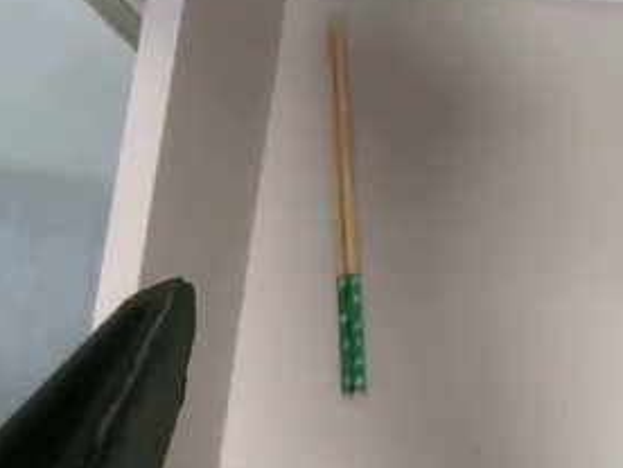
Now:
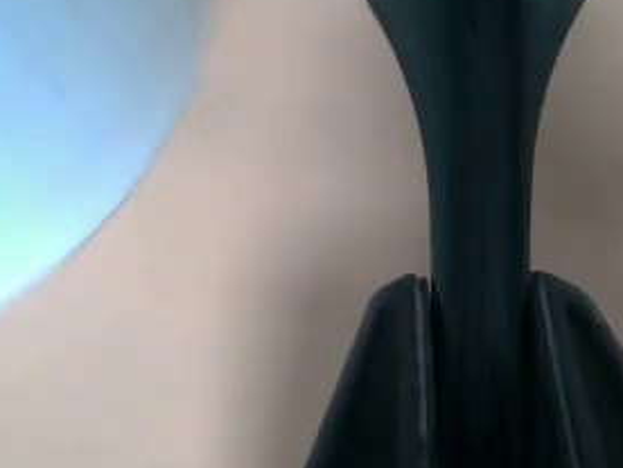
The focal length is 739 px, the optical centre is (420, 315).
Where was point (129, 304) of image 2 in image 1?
out of view
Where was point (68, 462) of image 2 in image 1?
out of view
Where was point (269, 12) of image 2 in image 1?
out of view
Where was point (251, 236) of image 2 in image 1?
out of view
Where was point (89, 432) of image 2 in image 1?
out of view
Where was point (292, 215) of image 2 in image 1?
out of view
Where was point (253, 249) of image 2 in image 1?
out of view
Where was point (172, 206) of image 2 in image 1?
out of view
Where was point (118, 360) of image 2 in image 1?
out of view
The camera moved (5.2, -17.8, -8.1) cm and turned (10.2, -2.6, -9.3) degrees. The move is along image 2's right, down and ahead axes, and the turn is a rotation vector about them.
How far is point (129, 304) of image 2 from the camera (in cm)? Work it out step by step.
Match in image 1: out of view, so can't triangulate
Estimated depth ≈ 17.3 cm
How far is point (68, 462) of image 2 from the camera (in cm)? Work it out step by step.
Match in image 1: out of view, so can't triangulate
Estimated depth ≈ 16.2 cm
